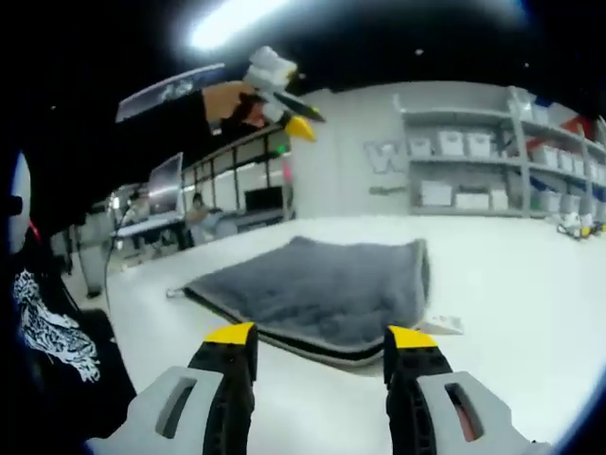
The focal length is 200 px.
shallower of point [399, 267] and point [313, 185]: point [399, 267]
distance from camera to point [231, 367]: 6.5 centimeters
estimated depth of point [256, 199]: 410.0 centimeters
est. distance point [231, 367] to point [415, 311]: 18.0 centimeters
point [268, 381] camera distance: 12.4 centimeters
